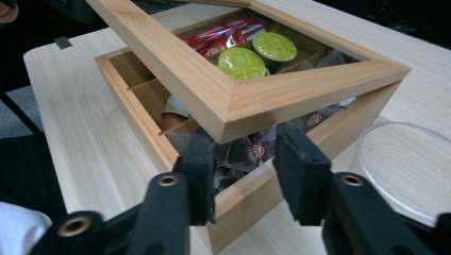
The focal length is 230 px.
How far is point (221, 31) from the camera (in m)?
0.281
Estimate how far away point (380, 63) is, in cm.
21.1
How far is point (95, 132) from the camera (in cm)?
28.1
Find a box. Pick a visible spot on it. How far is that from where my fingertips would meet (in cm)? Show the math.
Where the fingertips would meet: at (243, 140), depth ≈ 11.2 cm
Box: at (367, 79), depth ≈ 17.1 cm
Ahead = object depth - fingertip depth = 17.1 - 11.2 = 5.9 cm
Right of the fingertips ≈ 9.7 cm
Down from the fingertips ≈ -4.2 cm
Straight-line distance = sqrt(ahead^2 + right^2 + down^2) = sqrt(5.9^2 + 9.7^2 + (-4.2)^2) = 12.1 cm
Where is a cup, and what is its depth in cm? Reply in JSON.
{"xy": [401, 160], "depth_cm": 17.9}
